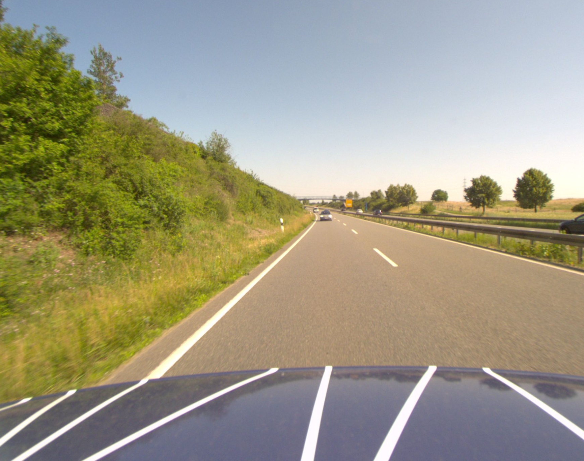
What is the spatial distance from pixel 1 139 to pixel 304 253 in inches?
350

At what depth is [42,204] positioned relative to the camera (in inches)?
313

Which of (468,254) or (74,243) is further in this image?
(468,254)

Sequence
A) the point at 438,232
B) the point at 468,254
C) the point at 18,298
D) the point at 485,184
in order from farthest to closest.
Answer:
1. the point at 485,184
2. the point at 438,232
3. the point at 468,254
4. the point at 18,298

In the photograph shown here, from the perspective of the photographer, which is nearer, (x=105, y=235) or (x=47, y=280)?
(x=47, y=280)

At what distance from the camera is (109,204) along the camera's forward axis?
8.52 meters

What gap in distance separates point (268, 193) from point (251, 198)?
10.2 m

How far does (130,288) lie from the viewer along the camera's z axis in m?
7.35

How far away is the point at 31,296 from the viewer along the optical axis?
507 centimetres

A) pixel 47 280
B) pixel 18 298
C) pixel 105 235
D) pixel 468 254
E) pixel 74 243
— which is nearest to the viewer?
pixel 18 298

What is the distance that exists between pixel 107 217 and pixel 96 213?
1.11 feet

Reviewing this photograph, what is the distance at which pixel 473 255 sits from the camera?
1005cm

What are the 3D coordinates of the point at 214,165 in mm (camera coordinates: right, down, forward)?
(-6399, -5640, 27037)

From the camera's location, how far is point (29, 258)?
7.12 meters

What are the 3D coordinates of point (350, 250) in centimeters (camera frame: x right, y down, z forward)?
(253, 83, 1267)

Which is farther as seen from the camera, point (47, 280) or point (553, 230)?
point (553, 230)

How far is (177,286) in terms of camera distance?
639 cm

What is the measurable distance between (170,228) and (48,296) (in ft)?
20.0

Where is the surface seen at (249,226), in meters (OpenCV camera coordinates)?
(-2.80, -0.35, 22.44)

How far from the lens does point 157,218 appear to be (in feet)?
38.9

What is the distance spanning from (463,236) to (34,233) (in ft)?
53.3

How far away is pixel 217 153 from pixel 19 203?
26.5 meters

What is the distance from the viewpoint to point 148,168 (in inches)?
473
